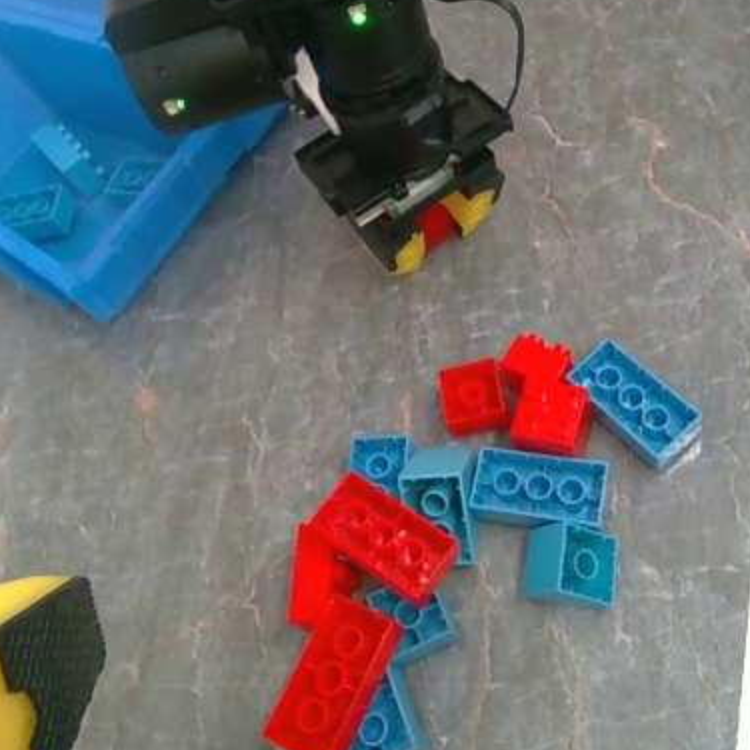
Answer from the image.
Q: Suppose the wrist-camera picture is spun 180 degrees. Of the teal-blue lego at x=573, y=561 or the blue brick at x=653, y=421, which ends up closer to the image's top? Answer in JSON.
A: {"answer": "the teal-blue lego"}
Q: Zoomed in at the bottom of this image and scrolling up, which of the teal-blue lego at x=573, y=561 or the blue brick at x=653, y=421 comes into view first? Answer in JSON.
A: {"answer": "the teal-blue lego"}
